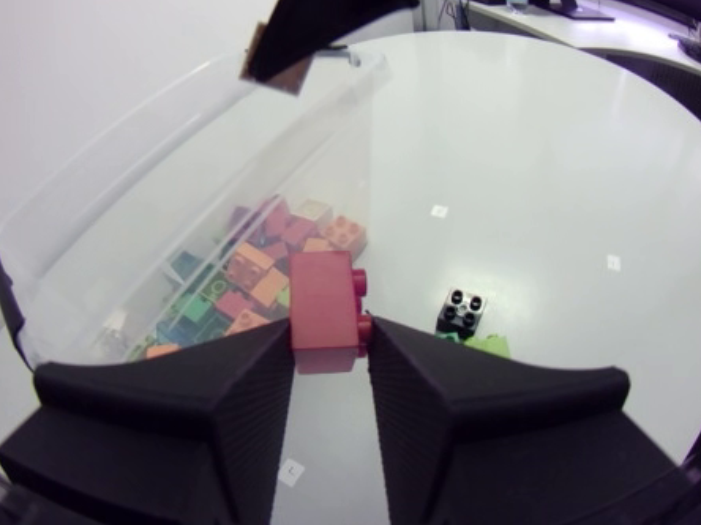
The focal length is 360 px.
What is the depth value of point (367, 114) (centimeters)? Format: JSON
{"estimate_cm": 23.7}
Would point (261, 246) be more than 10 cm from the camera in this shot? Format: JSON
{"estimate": true}
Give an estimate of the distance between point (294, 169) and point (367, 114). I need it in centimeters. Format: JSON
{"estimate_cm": 10.3}
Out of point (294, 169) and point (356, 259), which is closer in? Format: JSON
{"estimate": "point (294, 169)"}
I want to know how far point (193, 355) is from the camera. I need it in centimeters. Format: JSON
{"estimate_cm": 6.2}
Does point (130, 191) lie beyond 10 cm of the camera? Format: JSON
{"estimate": true}
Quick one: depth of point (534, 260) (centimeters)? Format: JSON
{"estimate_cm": 30.7}
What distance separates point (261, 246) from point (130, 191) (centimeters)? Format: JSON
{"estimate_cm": 16.0}
